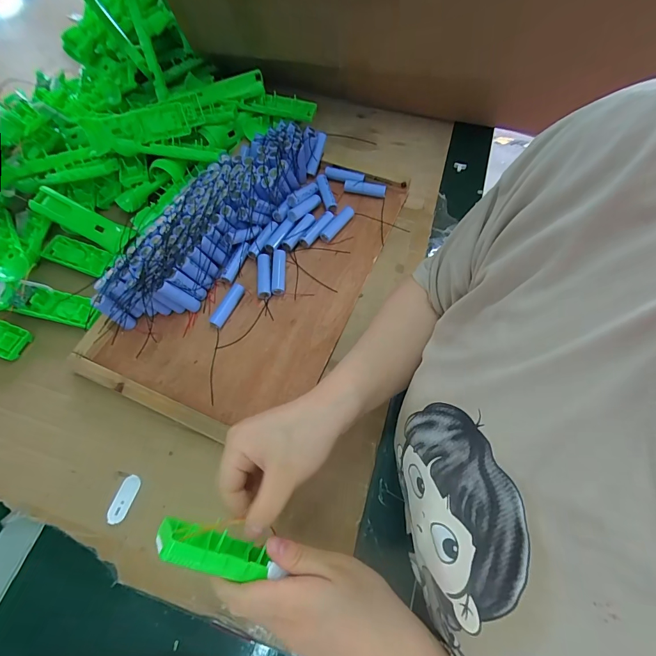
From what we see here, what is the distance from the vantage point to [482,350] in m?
0.248

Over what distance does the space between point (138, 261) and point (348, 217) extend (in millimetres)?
299

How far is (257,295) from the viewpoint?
0.514 metres

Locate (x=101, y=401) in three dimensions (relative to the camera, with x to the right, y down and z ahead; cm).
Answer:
(-27.9, 9.0, 45.6)

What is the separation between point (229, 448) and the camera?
29.1cm

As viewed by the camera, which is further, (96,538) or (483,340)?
(96,538)

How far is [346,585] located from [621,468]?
0.640ft

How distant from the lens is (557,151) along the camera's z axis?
21.7cm

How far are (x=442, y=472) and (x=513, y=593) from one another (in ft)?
0.251

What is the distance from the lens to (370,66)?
0.609 meters

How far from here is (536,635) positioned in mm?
196

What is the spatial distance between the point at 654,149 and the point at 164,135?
1.935 ft

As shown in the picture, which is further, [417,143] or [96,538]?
[417,143]

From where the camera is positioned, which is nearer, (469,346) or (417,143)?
(469,346)

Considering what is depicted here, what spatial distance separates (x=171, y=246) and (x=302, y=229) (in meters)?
0.183

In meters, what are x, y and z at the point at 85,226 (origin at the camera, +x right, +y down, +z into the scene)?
(-0.362, -0.152, 0.553)

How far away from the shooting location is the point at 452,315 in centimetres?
29.9

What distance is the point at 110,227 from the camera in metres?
0.553

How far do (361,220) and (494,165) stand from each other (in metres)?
1.230

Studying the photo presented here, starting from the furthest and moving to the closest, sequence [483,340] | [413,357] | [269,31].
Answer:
[269,31], [413,357], [483,340]

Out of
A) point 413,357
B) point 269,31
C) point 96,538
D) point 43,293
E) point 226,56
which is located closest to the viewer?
point 413,357

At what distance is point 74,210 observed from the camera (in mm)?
553

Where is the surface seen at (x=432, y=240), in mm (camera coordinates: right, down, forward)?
(160, -135, 567)
